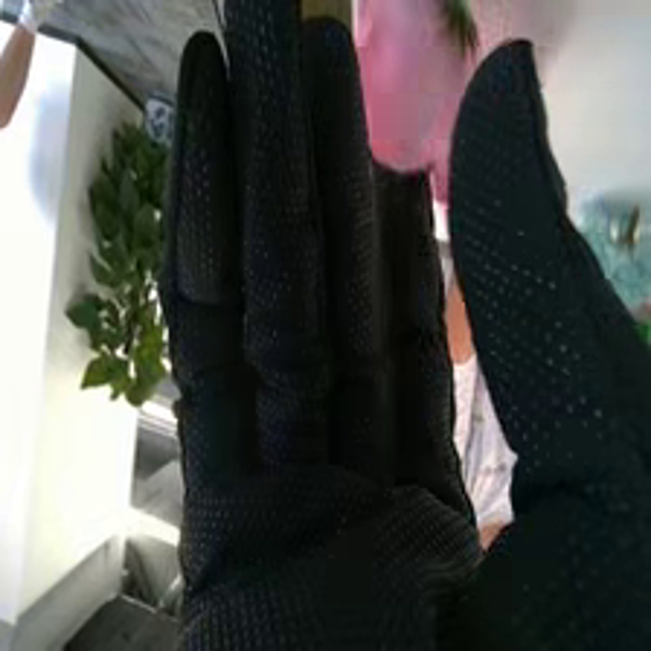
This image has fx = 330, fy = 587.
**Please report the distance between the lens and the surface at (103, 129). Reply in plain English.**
Relative to the camera, the surface at (103, 129) sits at a depth of 7.0 ft.

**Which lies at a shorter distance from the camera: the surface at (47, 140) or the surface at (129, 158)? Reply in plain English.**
Of the surface at (129, 158) and the surface at (47, 140), the one nearer the lens is the surface at (47, 140).

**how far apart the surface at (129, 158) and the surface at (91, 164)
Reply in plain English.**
Measured point to point, the surface at (129, 158) and the surface at (91, 164) are 0.7 ft apart.

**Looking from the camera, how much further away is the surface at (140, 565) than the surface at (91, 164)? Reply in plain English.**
Behind the surface at (91, 164), at a greater camera distance, sits the surface at (140, 565), by 1.6 ft.

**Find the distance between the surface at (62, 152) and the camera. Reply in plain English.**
The camera sees the surface at (62, 152) at a depth of 6.3 ft.

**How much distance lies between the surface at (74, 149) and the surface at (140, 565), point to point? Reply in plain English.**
distance from the surface at (74, 149) to the surface at (140, 565) is roughly 5.8 ft

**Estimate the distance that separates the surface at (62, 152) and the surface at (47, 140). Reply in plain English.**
The straight-line distance between the surface at (62, 152) and the surface at (47, 140) is 0.3 ft.

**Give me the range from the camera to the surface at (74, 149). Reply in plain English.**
The scene depth at the surface at (74, 149) is 6.5 ft.

